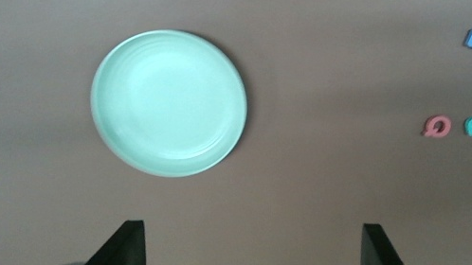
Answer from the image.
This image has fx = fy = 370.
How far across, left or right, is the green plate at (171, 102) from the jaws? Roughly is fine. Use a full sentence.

To line the gripper up with the green plate, it needs to move 14 cm to the left.

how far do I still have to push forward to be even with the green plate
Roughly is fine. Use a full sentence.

For the fingertips to be even with the green plate, the arm must advance 34 cm.

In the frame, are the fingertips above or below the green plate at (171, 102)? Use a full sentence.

In the frame, the fingertips are below the green plate at (171, 102).

